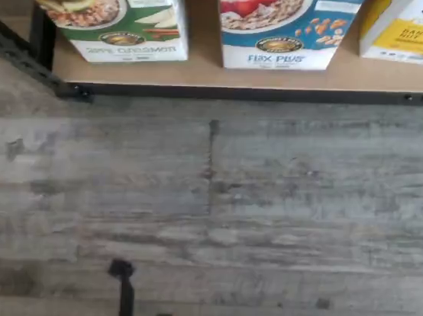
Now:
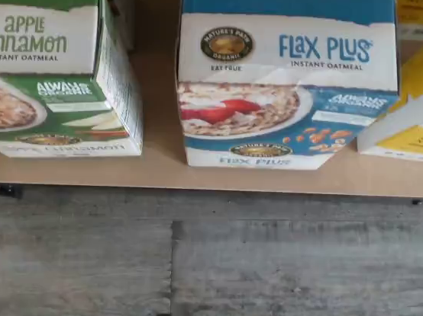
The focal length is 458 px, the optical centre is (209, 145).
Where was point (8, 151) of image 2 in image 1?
[88, 55]
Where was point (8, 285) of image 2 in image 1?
[84, 168]
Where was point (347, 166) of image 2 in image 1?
[351, 68]
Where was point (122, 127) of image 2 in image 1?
[176, 26]
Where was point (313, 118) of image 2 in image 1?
[316, 8]
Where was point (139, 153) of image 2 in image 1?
[186, 58]
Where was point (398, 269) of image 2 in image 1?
[394, 157]
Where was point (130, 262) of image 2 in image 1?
[177, 151]
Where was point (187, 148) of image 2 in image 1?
[223, 46]
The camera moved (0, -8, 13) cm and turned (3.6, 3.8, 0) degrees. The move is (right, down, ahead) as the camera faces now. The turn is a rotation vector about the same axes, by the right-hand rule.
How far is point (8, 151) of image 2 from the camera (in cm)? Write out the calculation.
In image 1: (88, 55)
Lens distortion: small
Without the rotation = (88, 55) rotated by (-3.6, -3.8, 0) degrees = (56, 83)
Shift in y = 83 - 151 = -68 px
Pixels from centre = 83 - 145 = -62 px
Depth = (focal length * move down - pixels from centre * move ahead) / shift = (458 * (-8) - (-62) * 13) / (-68) = (-3664 - (-806)) / (-68) = -2858 / (-68) = 42.0 cm
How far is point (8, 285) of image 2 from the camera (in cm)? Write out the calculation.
In image 1: (84, 168)
Lens distortion: small
Without the rotation = (84, 168) rotated by (-3.6, -3.8, 0) degrees = (50, 198)
Shift in y = 198 - 285 = -87 px
Pixels from centre = 198 - 145 = 53 px
Depth = (focal length * move down - pixels from centre * move ahead) / shift = (458 * (-8) - 53 * 13) / (-87) = (-3664 - 689) / (-87) = -4353 / (-87) = 50.0 cm
